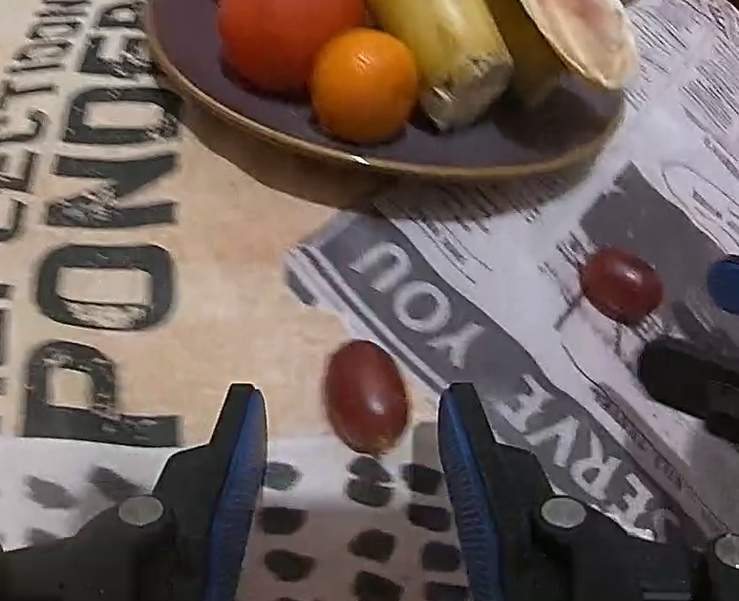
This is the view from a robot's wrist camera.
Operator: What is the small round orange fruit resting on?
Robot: A dark plate
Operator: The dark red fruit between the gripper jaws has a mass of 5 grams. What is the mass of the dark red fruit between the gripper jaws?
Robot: The dark red fruit between the gripper jaws has a mass of 5 grams.
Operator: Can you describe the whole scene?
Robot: Two dark red, grape-like fruits lie on a surface covered with printed lettering and patterns, and one of them sits between the black and blue jaws of a gripper. Behind them is a dark plate holding an orange fruit, a larger red one and some yellowish items.
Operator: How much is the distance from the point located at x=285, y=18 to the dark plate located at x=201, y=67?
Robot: 1.3 in.
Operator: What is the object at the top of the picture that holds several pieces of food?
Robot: It is a dark purple plate with a thin lighter rim.
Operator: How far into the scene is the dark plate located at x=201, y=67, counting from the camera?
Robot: 6.9 in.
